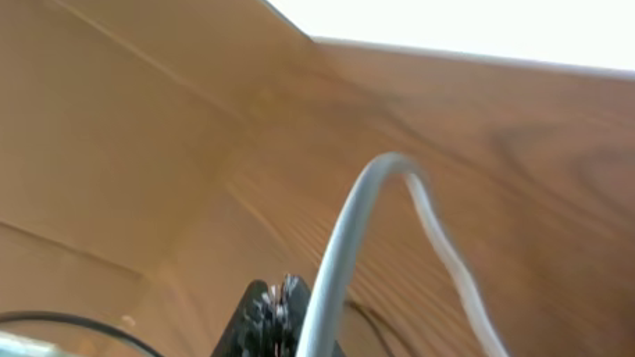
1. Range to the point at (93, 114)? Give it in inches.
30.2 in
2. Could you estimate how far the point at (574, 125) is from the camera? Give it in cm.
47.9 cm
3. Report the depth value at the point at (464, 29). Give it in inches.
22.1 in
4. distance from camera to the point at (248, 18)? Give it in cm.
86.0 cm
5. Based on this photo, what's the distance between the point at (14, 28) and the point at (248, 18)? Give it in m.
0.411 m
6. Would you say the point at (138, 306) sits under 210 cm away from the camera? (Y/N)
Y
